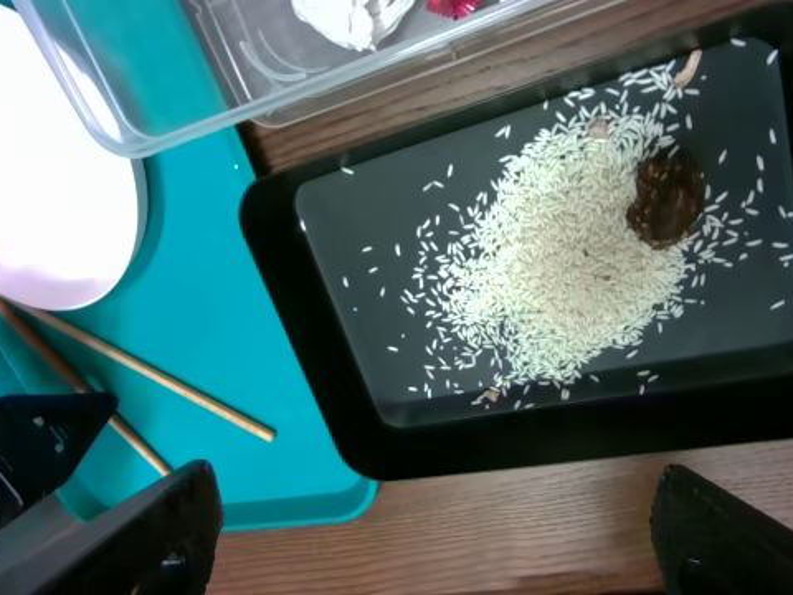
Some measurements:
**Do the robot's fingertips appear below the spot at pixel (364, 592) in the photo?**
no

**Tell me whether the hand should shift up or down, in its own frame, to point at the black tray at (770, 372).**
down

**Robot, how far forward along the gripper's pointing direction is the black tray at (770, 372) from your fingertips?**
around 16.6 centimetres

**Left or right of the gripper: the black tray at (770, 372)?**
right

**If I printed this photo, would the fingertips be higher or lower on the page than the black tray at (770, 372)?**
lower

